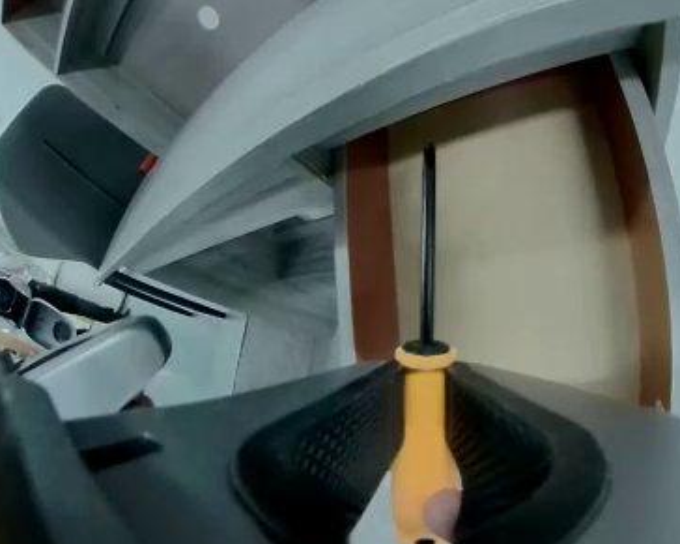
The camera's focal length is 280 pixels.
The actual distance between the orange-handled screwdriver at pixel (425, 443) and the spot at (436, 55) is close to 13.9 cm.
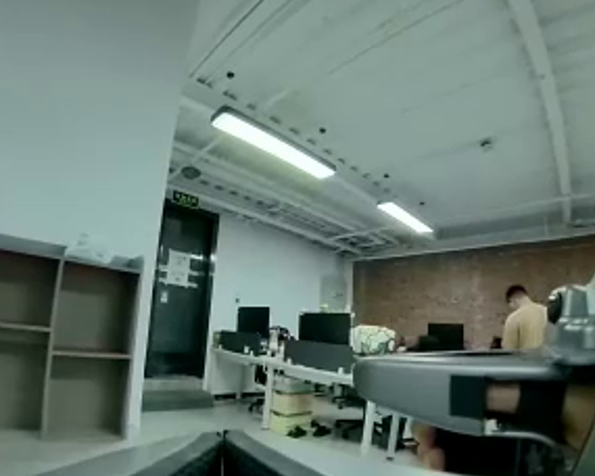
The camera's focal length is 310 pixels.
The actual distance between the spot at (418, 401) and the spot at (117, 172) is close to 117.3 cm.
